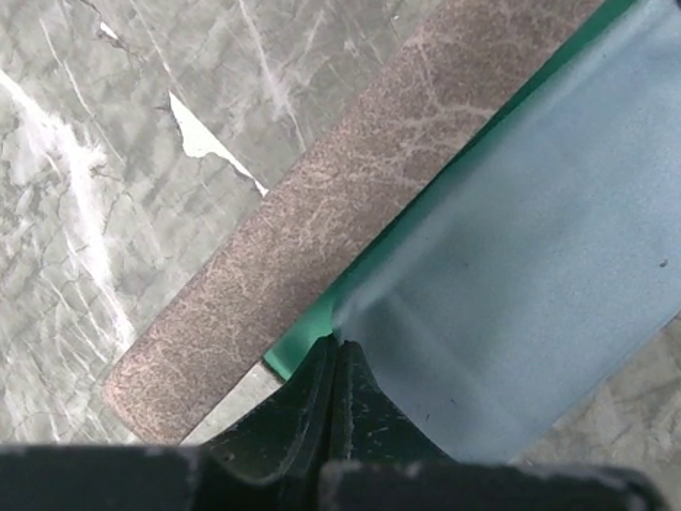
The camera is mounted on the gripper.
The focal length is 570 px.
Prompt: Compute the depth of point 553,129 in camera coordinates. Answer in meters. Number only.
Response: 0.144

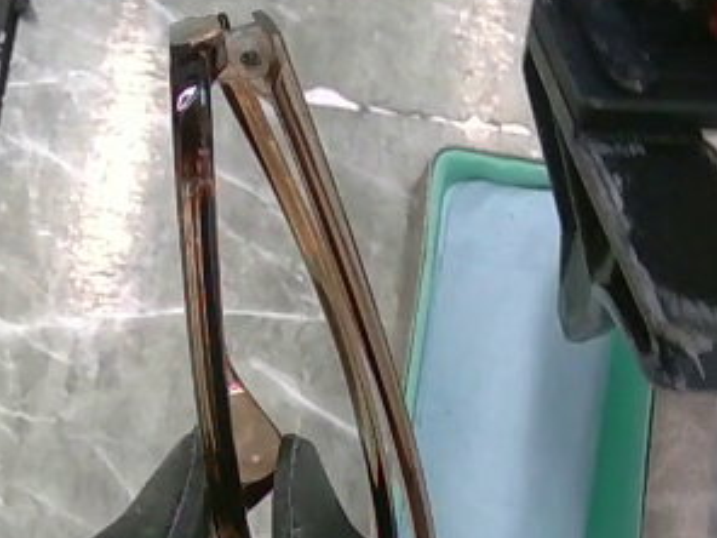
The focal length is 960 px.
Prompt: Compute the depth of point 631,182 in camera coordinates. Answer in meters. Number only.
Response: 0.151

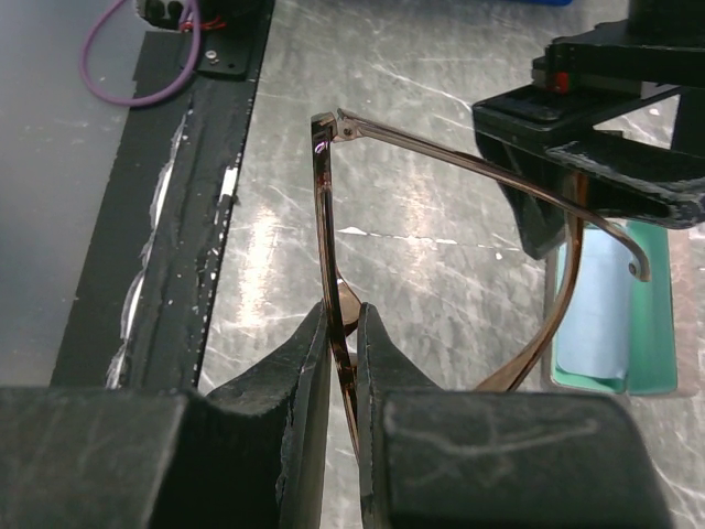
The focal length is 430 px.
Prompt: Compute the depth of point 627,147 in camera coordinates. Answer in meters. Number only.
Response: 0.133

